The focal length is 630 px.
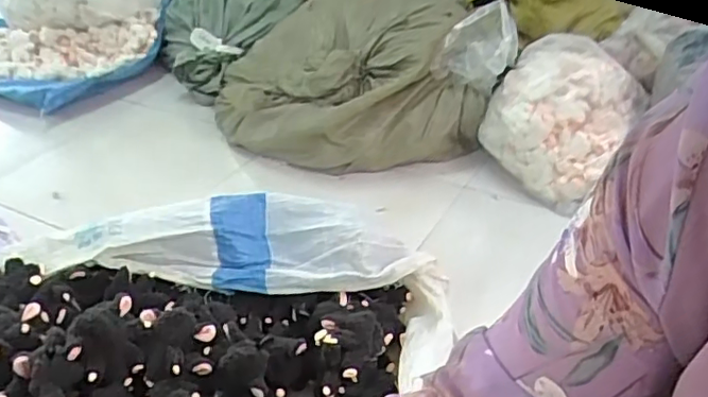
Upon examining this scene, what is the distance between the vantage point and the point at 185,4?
6.685 ft

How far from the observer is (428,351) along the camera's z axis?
38.09 inches

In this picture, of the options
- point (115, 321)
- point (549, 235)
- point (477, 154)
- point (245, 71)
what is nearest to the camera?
point (115, 321)

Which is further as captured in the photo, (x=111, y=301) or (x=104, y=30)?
(x=104, y=30)

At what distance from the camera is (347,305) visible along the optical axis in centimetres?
116.4

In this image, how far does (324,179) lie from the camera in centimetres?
162.8

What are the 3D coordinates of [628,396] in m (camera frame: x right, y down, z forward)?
(0.146, 0.105, 0.331)

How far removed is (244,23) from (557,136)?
124.5 centimetres

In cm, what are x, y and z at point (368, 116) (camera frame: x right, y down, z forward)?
(3.8, -20.8, 158.7)

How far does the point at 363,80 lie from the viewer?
1639 millimetres

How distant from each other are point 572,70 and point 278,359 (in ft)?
3.028

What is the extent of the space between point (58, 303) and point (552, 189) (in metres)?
1.045

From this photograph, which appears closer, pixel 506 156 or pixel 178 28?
pixel 506 156

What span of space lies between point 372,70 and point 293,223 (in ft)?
1.897

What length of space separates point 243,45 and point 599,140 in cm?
117.2

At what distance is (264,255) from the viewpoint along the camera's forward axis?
119.5 centimetres

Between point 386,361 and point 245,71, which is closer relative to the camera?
point 386,361

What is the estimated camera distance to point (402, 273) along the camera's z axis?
1133mm

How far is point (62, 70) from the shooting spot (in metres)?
2.030

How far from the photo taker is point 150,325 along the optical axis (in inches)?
40.05

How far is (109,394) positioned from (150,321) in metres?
0.129

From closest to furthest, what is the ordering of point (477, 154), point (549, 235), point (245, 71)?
point (549, 235)
point (477, 154)
point (245, 71)

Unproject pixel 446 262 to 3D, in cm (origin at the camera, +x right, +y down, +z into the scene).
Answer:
(21.5, 14.9, 145.5)
